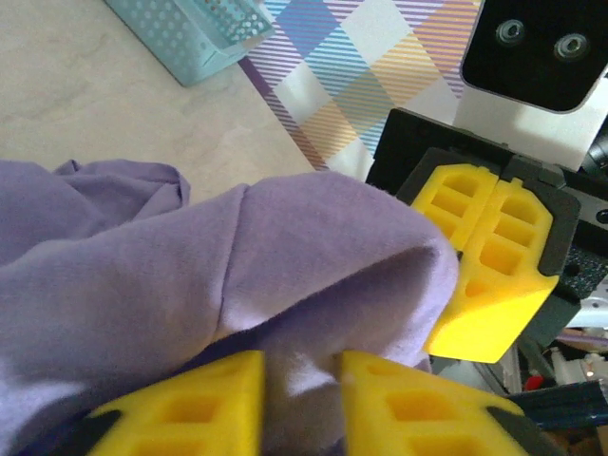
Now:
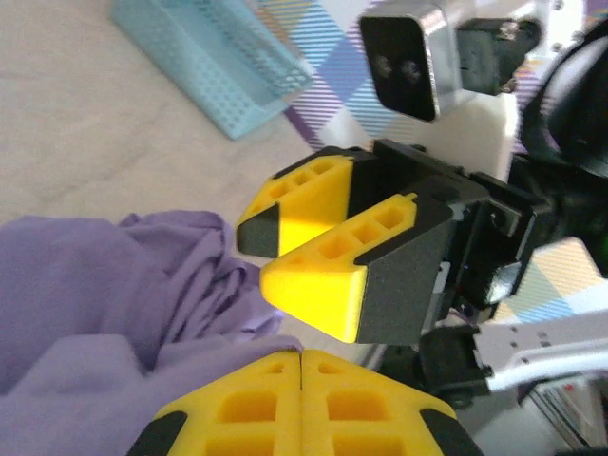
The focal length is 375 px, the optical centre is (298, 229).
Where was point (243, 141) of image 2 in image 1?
[197, 89]
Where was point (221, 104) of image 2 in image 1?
[173, 43]
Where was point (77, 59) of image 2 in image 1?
out of view
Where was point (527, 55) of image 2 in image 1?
moved
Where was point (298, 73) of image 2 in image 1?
[257, 19]
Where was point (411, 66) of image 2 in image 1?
moved
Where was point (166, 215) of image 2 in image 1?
[112, 164]
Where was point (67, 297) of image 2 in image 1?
out of view
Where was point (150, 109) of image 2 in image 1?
[87, 40]
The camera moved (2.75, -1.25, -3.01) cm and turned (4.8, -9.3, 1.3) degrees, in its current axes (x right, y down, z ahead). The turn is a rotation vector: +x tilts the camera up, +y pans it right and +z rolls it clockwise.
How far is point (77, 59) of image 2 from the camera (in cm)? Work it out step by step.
Same point in image 1: out of view, so can't triangulate
Depth by eye ≈ 48.2 cm
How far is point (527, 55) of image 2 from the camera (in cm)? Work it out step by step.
Same point in image 1: it moved, so can't triangulate
Depth by eye ≈ 13.1 cm
